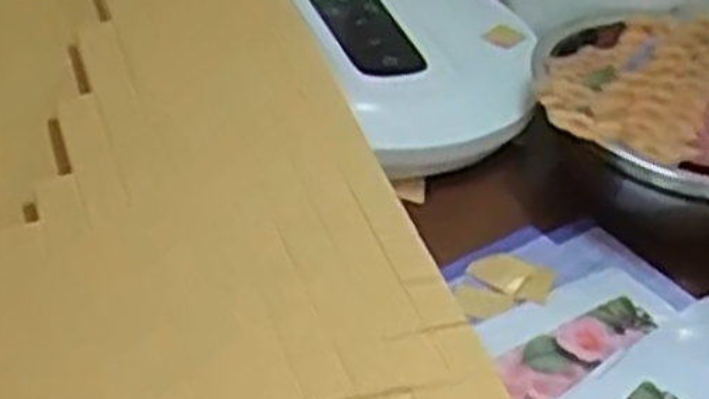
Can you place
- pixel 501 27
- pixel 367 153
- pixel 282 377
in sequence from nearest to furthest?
pixel 282 377, pixel 367 153, pixel 501 27

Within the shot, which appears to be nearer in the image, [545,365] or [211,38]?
[545,365]

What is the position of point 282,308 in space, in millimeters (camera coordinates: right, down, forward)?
(-22, 34, 332)

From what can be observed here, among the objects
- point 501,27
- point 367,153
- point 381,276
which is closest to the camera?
point 381,276

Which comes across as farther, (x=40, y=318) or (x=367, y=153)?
(x=367, y=153)

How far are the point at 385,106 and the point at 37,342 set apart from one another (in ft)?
0.57

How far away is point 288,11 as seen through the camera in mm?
438

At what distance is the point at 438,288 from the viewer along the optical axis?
1.141 feet

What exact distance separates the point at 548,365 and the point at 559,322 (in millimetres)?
21

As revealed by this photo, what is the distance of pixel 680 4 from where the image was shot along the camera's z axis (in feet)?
1.63

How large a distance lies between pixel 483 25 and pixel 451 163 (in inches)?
3.54

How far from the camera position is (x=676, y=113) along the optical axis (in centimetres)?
42.1

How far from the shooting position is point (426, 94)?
0.44 metres

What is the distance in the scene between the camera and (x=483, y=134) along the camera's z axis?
430 mm

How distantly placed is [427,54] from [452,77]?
0.01m

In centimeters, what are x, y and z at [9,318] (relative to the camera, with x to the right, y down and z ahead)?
(-10.5, 3.6, 32.1)

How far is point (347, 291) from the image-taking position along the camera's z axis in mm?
342

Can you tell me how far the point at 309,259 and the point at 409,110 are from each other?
0.321 ft

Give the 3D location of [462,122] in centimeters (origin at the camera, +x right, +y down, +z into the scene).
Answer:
(4.3, -3.0, 42.8)

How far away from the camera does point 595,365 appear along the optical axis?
35.5 cm

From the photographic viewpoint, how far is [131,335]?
12.39 inches

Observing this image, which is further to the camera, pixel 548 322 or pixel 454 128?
pixel 454 128

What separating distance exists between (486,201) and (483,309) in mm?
91
